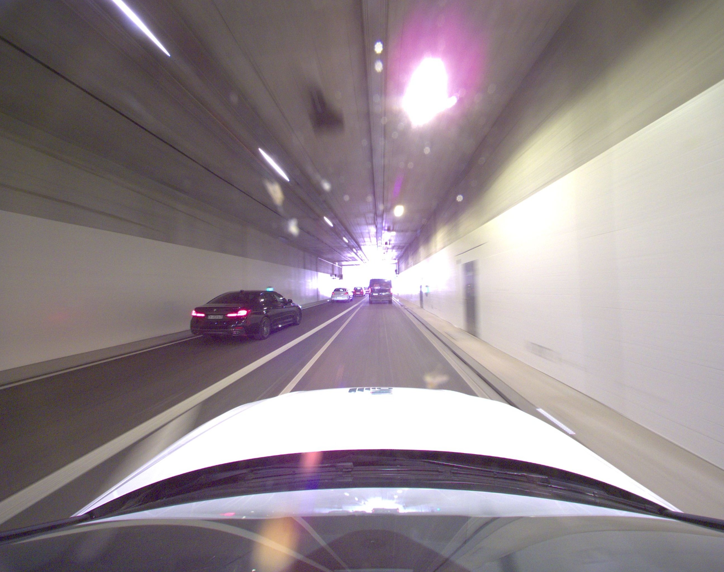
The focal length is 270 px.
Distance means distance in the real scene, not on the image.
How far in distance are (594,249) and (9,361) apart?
1004 centimetres

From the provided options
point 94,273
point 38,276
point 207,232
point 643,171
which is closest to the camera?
point 643,171

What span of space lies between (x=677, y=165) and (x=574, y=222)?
4.44 ft

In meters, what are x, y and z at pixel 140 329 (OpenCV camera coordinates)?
(-6.63, 1.31, 7.93)

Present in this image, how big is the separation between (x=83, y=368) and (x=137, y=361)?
2.77 feet

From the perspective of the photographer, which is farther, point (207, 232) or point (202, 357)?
point (207, 232)

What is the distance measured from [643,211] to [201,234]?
12315 mm

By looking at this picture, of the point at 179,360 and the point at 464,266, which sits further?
the point at 464,266

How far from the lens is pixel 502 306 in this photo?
6000 mm

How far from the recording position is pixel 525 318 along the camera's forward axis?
5103 mm

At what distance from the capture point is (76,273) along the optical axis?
638 centimetres

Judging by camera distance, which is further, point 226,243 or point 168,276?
point 226,243

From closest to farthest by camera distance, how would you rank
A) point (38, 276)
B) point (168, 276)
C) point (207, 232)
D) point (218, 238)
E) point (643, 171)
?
1. point (643, 171)
2. point (38, 276)
3. point (168, 276)
4. point (207, 232)
5. point (218, 238)

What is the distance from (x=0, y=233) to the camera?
202 inches

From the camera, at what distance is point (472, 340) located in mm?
7362

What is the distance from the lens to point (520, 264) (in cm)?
516

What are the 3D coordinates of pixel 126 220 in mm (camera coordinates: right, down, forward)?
(-6774, -1778, 7630)

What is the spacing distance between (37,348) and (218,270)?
20.9 ft

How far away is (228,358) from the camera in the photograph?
6164mm

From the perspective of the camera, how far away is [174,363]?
581 centimetres

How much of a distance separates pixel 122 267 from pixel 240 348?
403 cm

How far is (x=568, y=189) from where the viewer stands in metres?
3.81

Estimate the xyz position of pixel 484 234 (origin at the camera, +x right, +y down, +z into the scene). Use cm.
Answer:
(300, -125, 690)
